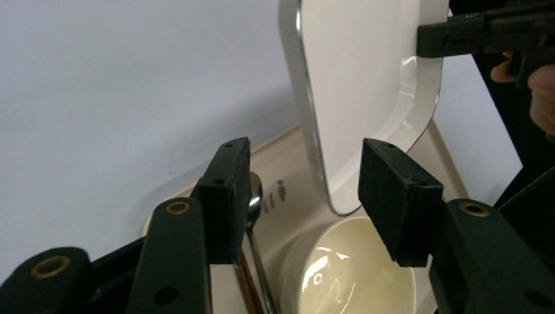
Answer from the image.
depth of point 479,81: 48 cm
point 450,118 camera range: 43 cm
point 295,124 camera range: 28 cm
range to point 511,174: 49 cm
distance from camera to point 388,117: 23 cm
